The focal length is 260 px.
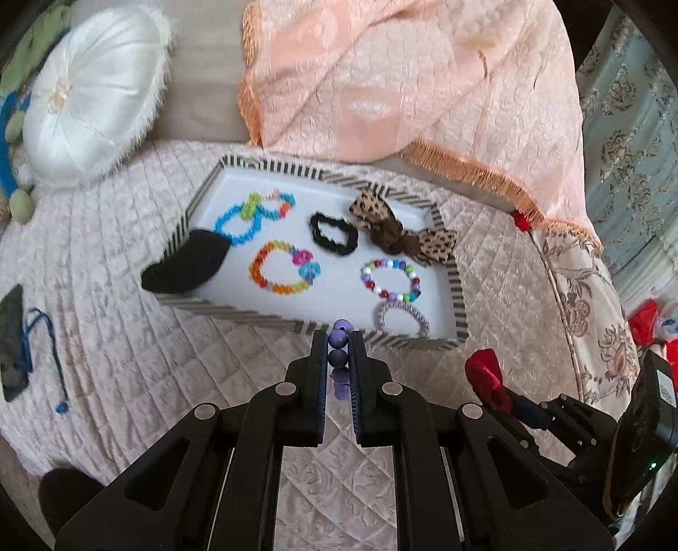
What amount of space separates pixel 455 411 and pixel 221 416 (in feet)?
0.253

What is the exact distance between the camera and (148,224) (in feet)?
0.906

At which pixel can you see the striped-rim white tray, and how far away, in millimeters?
(237, 311), 216 millimeters

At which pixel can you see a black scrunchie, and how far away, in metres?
(333, 233), 0.329 metres

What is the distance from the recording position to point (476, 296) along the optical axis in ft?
1.109

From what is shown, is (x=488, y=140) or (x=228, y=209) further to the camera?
(x=488, y=140)

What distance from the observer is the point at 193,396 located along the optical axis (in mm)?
187

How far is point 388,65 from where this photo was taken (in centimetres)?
31.6

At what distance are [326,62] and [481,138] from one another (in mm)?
301

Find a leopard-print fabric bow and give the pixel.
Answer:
[403, 231]

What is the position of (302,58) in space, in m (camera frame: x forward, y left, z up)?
(0.295, 0.051, 0.337)

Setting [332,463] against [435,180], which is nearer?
[332,463]

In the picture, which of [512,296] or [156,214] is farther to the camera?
[512,296]

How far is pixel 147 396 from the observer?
172mm

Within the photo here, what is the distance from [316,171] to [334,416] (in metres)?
0.306

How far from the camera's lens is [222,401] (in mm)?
193

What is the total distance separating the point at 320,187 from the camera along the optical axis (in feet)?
1.198

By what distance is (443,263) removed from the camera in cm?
32.5

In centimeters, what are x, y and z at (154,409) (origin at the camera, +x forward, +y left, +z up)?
(16.8, 16.0, -11.6)

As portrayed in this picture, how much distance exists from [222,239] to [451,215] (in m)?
0.381
